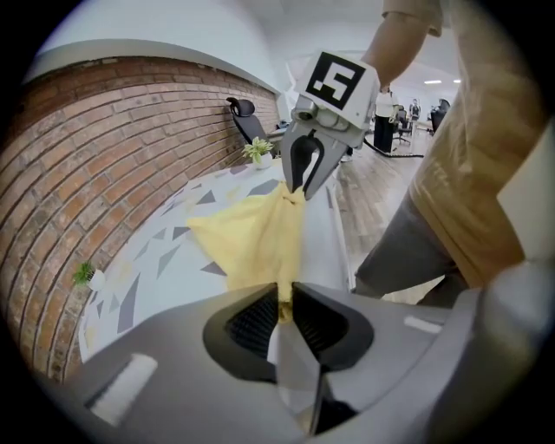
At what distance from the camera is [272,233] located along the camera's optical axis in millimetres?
164

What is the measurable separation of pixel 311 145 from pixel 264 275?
0.654ft

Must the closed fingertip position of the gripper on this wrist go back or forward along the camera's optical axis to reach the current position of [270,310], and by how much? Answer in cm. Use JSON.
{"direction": "back", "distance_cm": 2.0}

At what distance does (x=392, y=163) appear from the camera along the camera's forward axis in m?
1.735

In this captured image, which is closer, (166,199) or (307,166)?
(307,166)

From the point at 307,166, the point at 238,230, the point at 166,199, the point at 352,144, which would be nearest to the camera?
the point at 352,144

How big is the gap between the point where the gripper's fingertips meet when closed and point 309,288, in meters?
0.021

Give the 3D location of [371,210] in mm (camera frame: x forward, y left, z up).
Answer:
(1113, -895, 98)

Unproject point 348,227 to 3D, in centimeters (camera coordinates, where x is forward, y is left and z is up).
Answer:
(104.2, -58.8, -6.3)

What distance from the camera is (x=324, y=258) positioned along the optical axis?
13.4cm

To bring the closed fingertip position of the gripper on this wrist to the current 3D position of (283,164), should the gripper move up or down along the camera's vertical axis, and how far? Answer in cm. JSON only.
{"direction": "up", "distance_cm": 14.4}

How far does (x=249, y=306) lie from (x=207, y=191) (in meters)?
0.402

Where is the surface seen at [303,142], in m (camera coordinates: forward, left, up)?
(0.179, -0.037, 0.118)

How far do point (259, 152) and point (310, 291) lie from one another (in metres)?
0.370

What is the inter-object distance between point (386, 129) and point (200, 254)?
3158mm

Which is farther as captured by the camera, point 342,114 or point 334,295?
point 342,114

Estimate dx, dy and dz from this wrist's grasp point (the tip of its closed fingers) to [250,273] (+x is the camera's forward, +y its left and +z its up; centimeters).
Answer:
(1.9, 3.9, -0.2)

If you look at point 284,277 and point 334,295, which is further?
point 284,277

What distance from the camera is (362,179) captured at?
1.551m

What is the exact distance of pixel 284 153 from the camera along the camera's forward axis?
189mm

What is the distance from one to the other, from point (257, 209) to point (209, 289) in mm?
141

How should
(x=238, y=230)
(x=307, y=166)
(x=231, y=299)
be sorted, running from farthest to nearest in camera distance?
(x=307, y=166), (x=238, y=230), (x=231, y=299)

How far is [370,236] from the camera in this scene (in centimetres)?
91.7

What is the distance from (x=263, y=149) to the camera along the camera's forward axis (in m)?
0.352

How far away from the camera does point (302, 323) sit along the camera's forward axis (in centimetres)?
9.0

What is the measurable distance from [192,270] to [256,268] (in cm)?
10.4

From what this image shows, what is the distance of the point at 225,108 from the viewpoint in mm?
771
